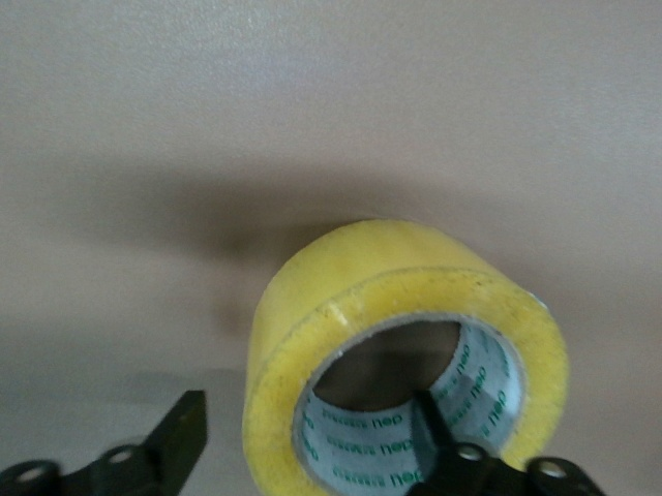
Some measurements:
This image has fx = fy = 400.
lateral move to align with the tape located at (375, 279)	Right: 0.9 in
